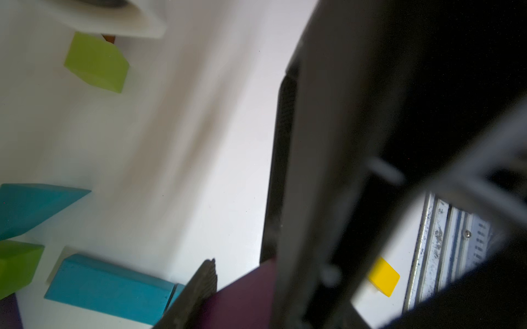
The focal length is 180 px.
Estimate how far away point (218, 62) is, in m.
0.21
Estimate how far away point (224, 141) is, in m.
0.20
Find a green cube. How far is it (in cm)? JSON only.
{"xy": [97, 63], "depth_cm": 15.4}
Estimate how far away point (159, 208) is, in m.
0.18
